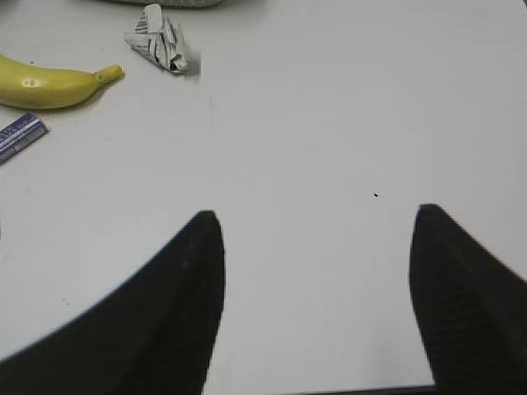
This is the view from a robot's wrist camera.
Which vertical edge of the picture, right or left, is furthest from the banana? Right.
Is the left half of the image free of the banana? No.
